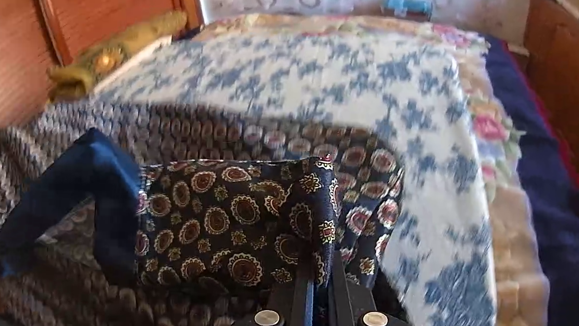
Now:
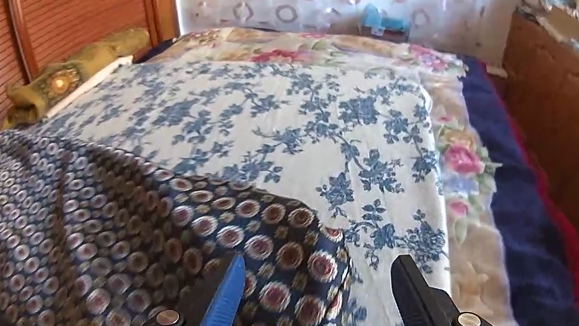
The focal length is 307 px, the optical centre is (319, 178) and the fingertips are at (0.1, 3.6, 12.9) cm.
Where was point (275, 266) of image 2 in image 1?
[341, 164]
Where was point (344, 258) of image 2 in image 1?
[399, 162]
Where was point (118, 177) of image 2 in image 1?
[185, 122]
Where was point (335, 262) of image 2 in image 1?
[393, 159]
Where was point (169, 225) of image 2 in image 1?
[240, 145]
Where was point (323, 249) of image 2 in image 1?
[383, 148]
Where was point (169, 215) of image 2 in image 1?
[239, 138]
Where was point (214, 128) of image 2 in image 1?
[266, 87]
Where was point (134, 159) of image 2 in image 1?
[201, 107]
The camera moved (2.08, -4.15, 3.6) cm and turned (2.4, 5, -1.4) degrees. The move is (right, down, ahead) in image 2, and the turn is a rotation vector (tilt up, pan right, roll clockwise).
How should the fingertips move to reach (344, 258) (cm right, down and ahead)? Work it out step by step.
Same point in image 1: (399, 162)
Lens distortion: small
Corrected for the turn = (399, 162) rotated by (-2.4, -5, 1.4) degrees = (371, 177)
Parallax in y = 177 - 258 = -81 px
Pixels from centre = 177 - 178 = -1 px
Depth = (focal length * move down - pixels from centre * move ahead) / parallax = (307 * (-4.15) - (-1) * 3.6) / (-81) = (-1274.05 - (-3.6)) / (-81) = -1270.45 / (-81) = 15.7 cm
Right of the camera = (x - centre x) * depth / focal length = (344 - 319) * 15.7 / 307 = 1.3 cm
Down from the camera = (y - centre y) * depth / focal length = (258 - 178) * 15.7 / 307 = 4.1 cm
Offset = (right, down, depth) - fingertips = (1.3, 4.1, 15.7) - (0.1, 3.6, 12.9) = (1.2, 0.5, 2.8) cm
Is that point where the fingertips would close? no
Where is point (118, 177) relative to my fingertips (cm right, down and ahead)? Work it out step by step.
Same point in image 1: (185, 122)
Lens distortion: too large to triangulate
Estimated depth ~ 21.8 cm
Right of the camera ~ -16.9 cm
Down from the camera ~ -0.1 cm
Offset = (right, down, depth) - fingertips = (-16.9, -0.1, 21.8) - (0.1, 3.6, 12.9) = (-17.0, -3.7, 8.9) cm
Is that point where the fingertips would close? no
